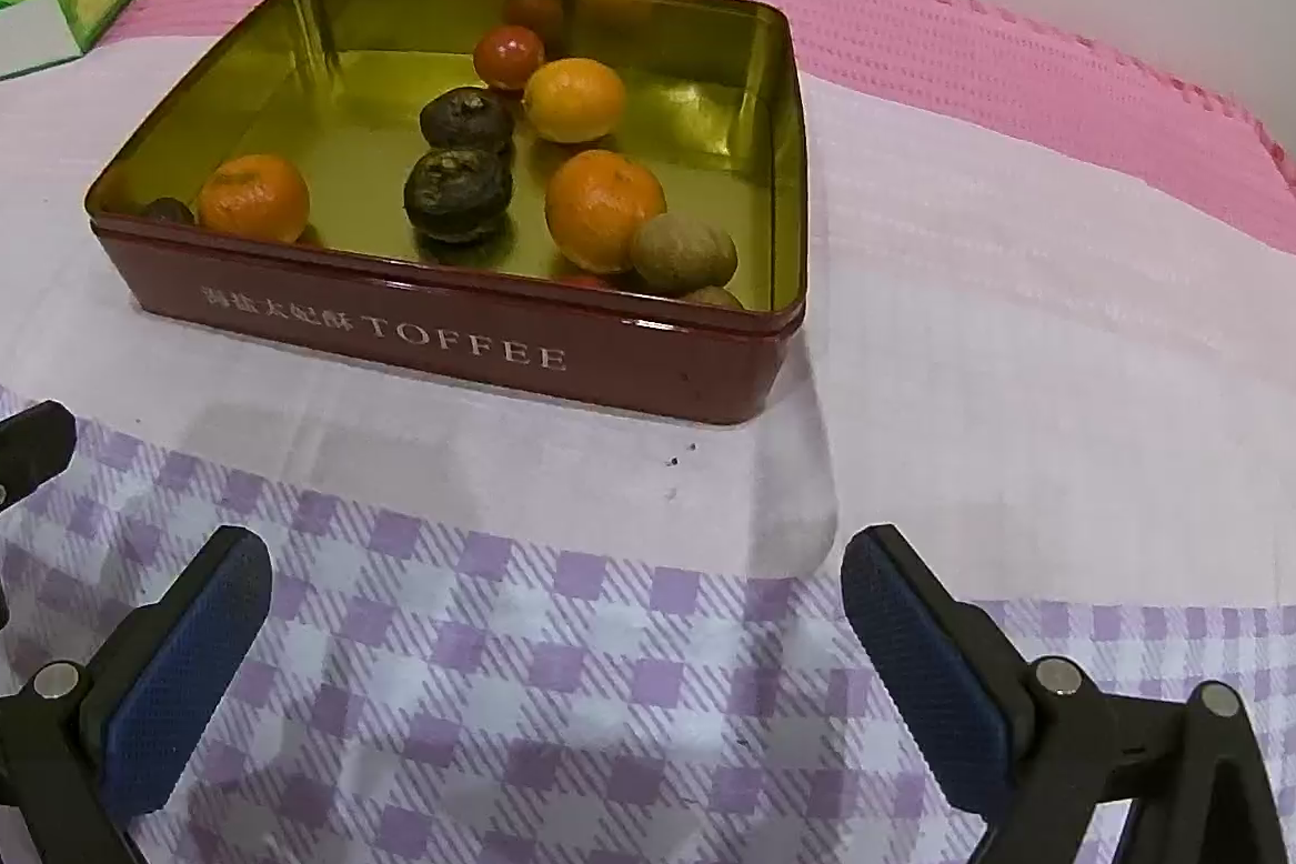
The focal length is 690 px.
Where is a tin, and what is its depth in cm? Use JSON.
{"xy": [473, 347], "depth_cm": 19.2}
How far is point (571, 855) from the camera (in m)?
0.129
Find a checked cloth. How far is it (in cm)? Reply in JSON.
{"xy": [562, 713], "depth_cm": 15.1}
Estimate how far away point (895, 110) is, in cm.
29.5
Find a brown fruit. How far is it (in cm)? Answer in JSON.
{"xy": [684, 252], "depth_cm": 19.4}
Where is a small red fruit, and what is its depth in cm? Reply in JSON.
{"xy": [509, 58], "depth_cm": 27.7}
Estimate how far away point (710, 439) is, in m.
0.196
